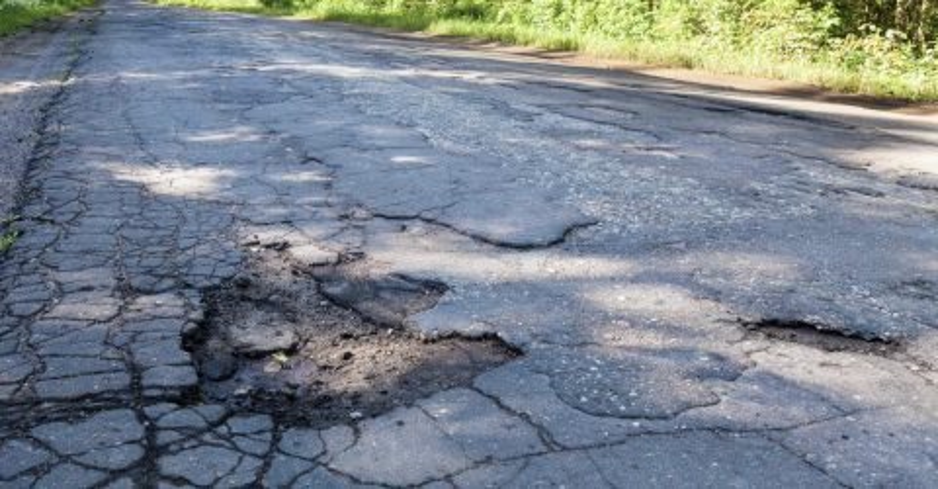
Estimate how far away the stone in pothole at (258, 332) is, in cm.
291.2
